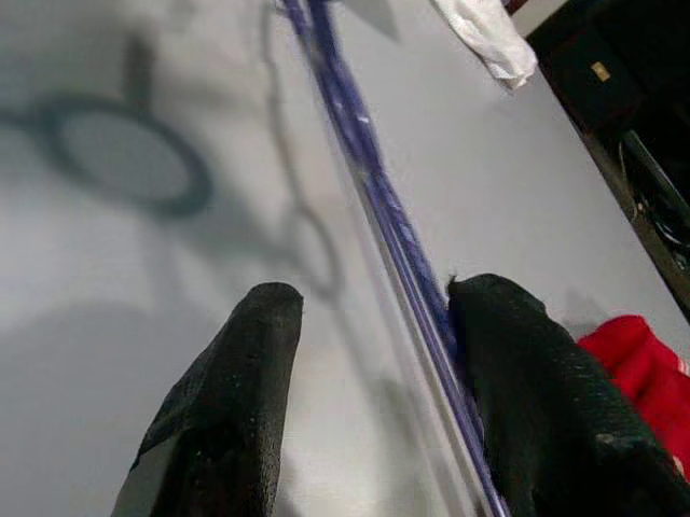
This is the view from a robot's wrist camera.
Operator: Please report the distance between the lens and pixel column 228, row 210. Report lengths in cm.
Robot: 15.8 cm.
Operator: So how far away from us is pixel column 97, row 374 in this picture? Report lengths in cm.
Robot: 10.7 cm.
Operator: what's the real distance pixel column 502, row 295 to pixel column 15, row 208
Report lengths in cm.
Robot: 12.2 cm.
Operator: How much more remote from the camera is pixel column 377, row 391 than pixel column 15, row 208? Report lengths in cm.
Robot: 4.9 cm.
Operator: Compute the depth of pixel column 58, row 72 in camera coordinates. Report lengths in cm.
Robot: 14.1 cm.
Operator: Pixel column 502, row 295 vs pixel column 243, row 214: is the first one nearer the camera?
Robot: Yep.
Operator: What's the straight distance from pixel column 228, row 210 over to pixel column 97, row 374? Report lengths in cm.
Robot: 7.1 cm.
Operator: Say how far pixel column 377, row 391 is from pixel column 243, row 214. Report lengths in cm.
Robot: 8.3 cm.
